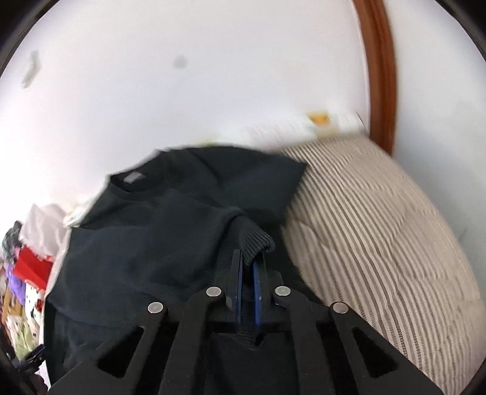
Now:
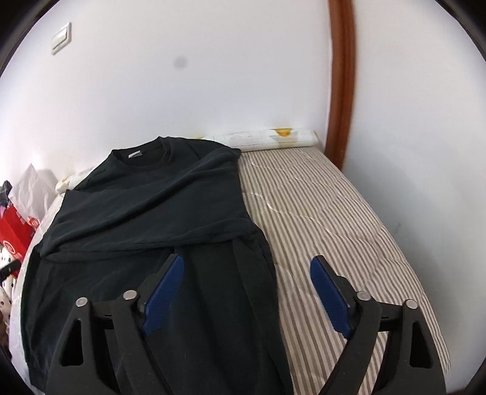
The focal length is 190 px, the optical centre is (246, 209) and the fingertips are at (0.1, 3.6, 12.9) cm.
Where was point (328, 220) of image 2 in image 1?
[404, 257]
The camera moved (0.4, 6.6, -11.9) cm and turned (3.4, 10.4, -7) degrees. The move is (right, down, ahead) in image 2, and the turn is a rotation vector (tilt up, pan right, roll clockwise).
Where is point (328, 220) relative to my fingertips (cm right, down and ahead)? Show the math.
In image 1: (404, 257)
Lens distortion: too large to triangulate
Estimated depth ~ 30.3 cm
Right of the camera ~ 14.0 cm
Down from the camera ~ 2.0 cm
From the fingertips = (right, down, depth) - fingertips = (14.0, 2.0, 30.3) - (0.1, 3.6, 12.9) = (13.9, -1.6, 17.4) cm
Is that point where the fingertips would close? no
